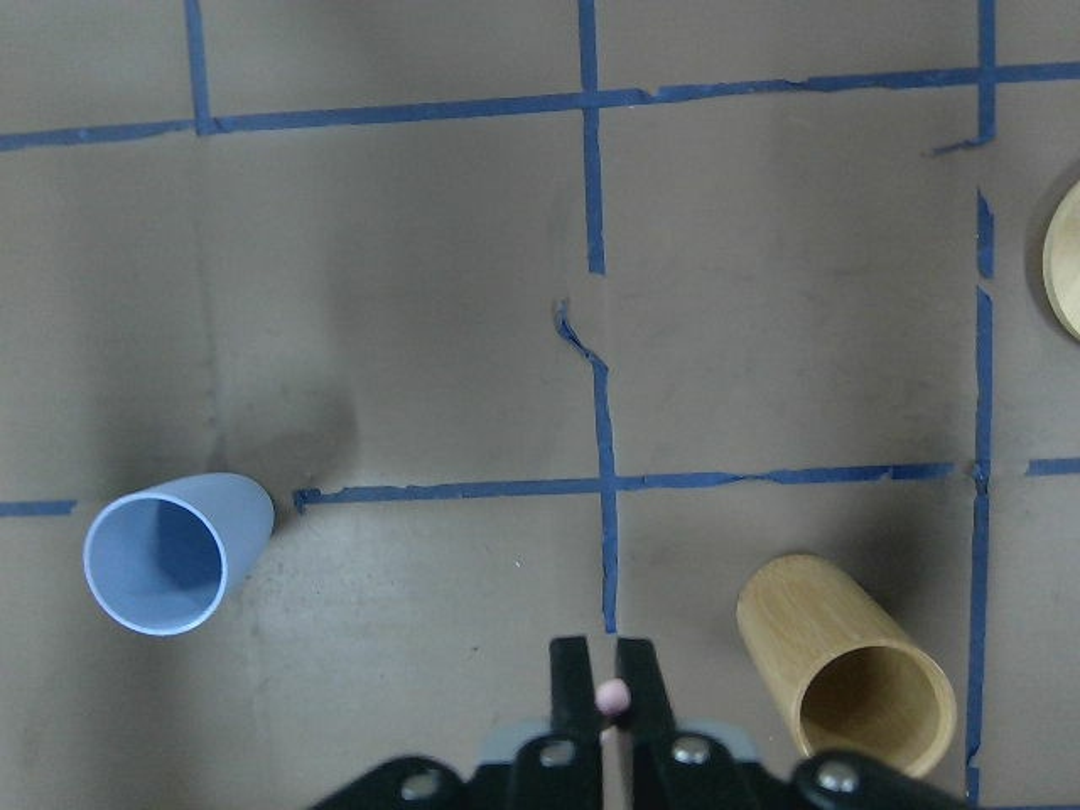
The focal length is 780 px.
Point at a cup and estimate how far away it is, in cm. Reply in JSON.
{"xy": [171, 547], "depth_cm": 47.7}
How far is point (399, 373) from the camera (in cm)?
50.1
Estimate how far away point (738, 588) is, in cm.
51.0
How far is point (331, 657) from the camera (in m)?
0.531
